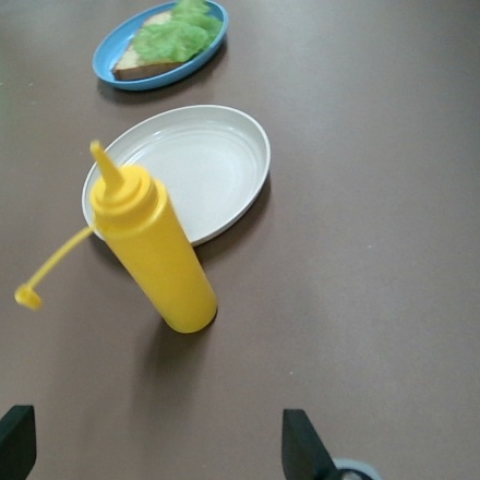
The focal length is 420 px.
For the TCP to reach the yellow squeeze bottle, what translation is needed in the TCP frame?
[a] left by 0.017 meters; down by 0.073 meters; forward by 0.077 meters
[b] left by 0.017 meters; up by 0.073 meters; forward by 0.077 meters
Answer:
b
